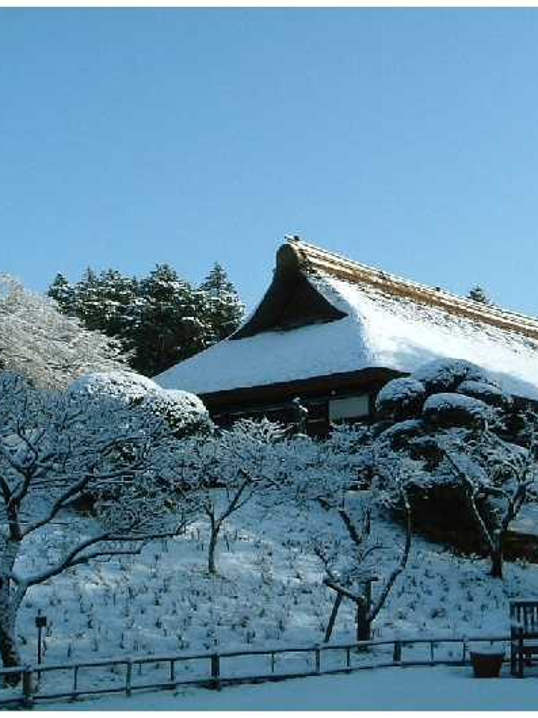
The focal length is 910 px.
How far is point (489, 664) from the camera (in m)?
9.03
